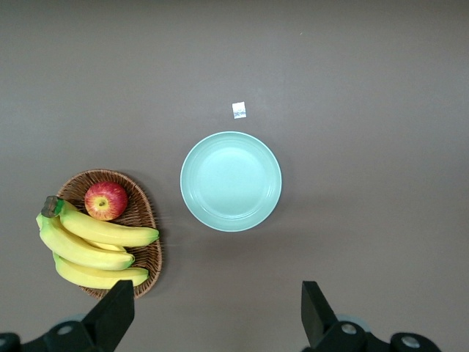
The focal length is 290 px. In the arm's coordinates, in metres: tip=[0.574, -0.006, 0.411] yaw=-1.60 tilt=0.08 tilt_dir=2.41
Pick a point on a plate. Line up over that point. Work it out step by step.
Plate: pixel (230, 171)
Going straight down, the gripper lands at: (241, 180)
Offset right in the picture ≈ -0.023 m
Offset up in the picture ≈ 0.017 m
Picture right, in the arm's axes = (cos(yaw), sin(yaw)) = (cos(-1.60), sin(-1.60)) = (-0.029, -1.000)
Picture up, in the arm's axes = (-sin(yaw), cos(yaw)) = (1.000, -0.029)
Move = offset right × picture right + offset up × picture up = -0.023 × (-0.029, -1.000) + 0.017 × (1.000, -0.029) = (0.018, 0.023) m
Goal = tip + move = (0.574, -0.006) + (0.018, 0.023) = (0.592, 0.017) m
Distance to move = √(0.018² + 0.023²) = 0.029 m
Lined up before the move (within 0.02 m)? 0.029 ≥ 0.02, so no
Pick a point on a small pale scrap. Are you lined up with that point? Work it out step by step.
Small pale scrap: pixel (238, 106)
Going straight down, the gripper lands at: (241, 180)
Offset right in the picture ≈ -0.004 m
Offset up in the picture ≈ 0.146 m
Picture right, in the arm's axes = (cos(yaw), sin(yaw)) = (cos(-1.60), sin(-1.60)) = (-0.029, -1.000)
Picture up, in the arm's axes = (-sin(yaw), cos(yaw)) = (1.000, -0.029)
Move = offset right × picture right + offset up × picture up = -0.004 × (-0.029, -1.000) + 0.146 × (1.000, -0.029) = (0.146, 0.000) m
Goal = tip + move = (0.574, -0.006) + (0.146, 0.000) = (0.720, -0.006) m
Distance to move = √(0.146² + 0.000²) = 0.146 m
Lined up (within 0.02 m)? 0.146 ≥ 0.02, so no
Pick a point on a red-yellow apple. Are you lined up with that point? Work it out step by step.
Red-yellow apple: pixel (106, 198)
Going straight down, the gripper lands at: (241, 180)
Offset right in the picture ≈ -0.248 m
Offset up in the picture ≈ -0.021 m
Picture right, in the arm's axes = (cos(yaw), sin(yaw)) = (cos(-1.60), sin(-1.60)) = (-0.029, -1.000)
Picture up, in the arm's axes = (-sin(yaw), cos(yaw)) = (1.000, -0.029)
Move = offset right × picture right + offset up × picture up = -0.248 × (-0.029, -1.000) + (-0.021) × (1.000, -0.029) = (-0.014, 0.249) m
Goal = tip + move = (0.574, -0.006) + (-0.014, 0.249) = (0.560, 0.243) m
Distance to move = √((-0.014)² + 0.249²) = 0.249 m
Lined up (within 0.02 m)? 0.249 ≥ 0.02, so no
